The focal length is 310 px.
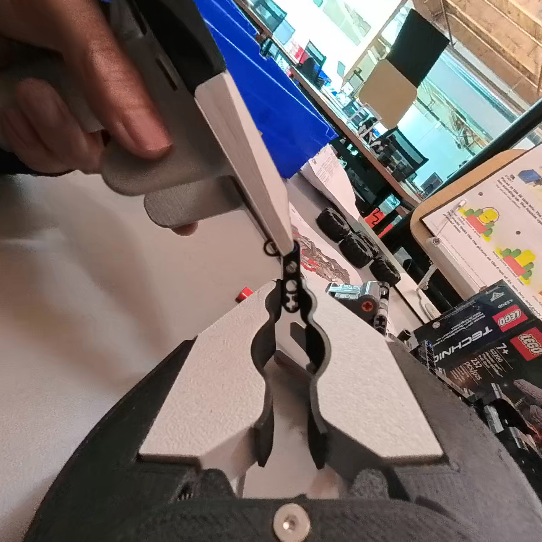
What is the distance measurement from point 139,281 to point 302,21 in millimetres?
6220

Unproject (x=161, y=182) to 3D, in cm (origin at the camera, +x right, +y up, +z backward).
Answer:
(-4.0, 3.2, -12.5)

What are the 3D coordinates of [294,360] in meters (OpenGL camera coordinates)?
(0.019, -0.070, -0.230)

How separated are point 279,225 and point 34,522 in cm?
10.4

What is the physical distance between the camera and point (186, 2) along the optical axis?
112mm

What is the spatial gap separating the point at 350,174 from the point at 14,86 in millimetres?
2674

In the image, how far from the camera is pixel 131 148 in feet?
0.400

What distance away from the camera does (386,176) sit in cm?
176.7

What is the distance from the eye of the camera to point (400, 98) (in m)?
1.841

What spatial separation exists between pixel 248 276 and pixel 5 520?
202 mm

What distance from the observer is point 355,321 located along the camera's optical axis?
3.95 inches

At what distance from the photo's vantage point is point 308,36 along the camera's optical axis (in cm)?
510.7

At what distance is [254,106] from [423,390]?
400 mm

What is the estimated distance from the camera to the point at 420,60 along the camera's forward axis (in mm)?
1789

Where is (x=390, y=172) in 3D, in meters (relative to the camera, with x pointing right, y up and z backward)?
(0.713, 0.564, -1.859)

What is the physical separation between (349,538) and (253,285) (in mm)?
227

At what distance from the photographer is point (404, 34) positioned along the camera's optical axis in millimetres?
1818

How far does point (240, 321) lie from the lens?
0.103 metres
